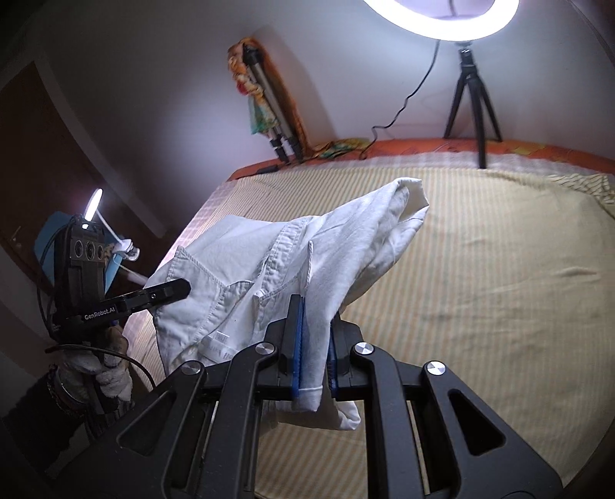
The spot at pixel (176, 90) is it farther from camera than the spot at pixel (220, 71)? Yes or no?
yes
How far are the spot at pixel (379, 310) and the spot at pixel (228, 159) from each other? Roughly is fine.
70 centimetres
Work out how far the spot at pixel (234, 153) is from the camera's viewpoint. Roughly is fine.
69 centimetres
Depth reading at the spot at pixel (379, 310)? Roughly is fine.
24 centimetres
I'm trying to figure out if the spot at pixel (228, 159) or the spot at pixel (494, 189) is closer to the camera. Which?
the spot at pixel (494, 189)
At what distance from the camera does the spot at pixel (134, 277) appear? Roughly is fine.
76 centimetres
